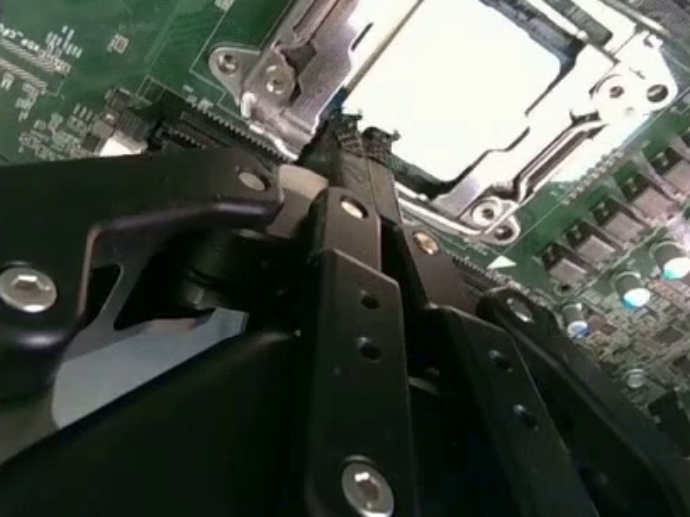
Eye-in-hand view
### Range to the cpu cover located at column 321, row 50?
about 15.7 cm

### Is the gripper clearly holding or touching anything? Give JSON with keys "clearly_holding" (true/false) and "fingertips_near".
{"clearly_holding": false, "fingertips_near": "edge of the square frame on the circuit board"}

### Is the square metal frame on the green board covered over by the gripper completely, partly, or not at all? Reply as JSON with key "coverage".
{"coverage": "partly"}

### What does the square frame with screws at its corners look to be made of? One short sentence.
It looks like shiny, silver-coloured metal.

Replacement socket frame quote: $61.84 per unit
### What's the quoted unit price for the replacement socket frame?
$61.84 per unit

